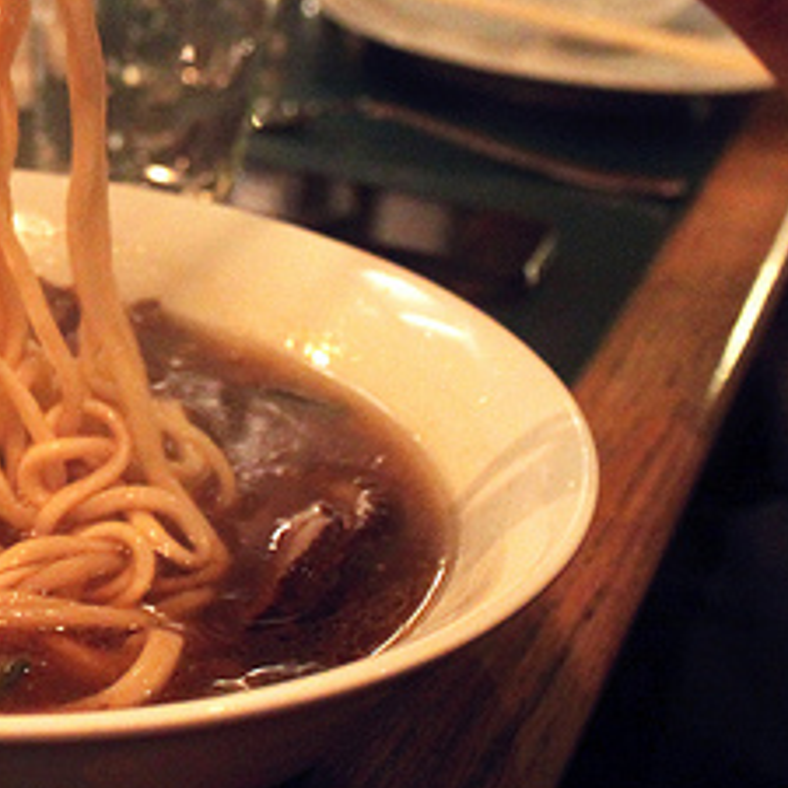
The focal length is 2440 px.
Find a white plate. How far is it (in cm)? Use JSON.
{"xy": [541, 47], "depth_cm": 76.0}
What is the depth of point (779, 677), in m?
0.708
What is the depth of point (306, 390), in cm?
48.2
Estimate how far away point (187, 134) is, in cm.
61.6
